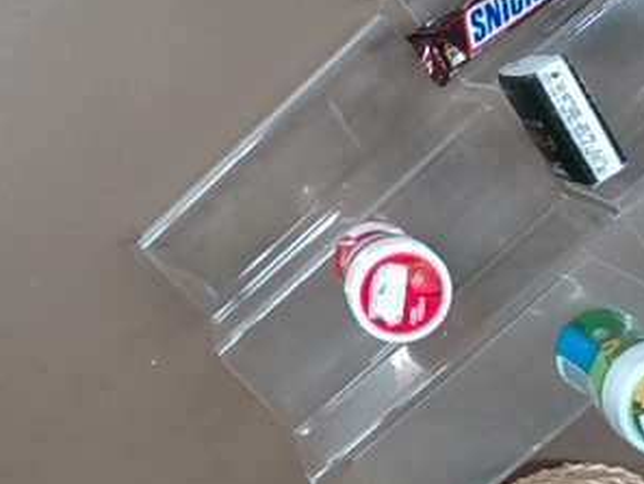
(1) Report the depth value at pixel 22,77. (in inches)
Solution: 22.7
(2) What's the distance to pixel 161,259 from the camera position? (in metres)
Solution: 0.604
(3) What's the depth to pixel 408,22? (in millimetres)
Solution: 594
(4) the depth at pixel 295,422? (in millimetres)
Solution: 599
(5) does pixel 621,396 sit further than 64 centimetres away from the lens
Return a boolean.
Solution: False
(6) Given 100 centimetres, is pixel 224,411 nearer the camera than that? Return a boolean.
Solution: True
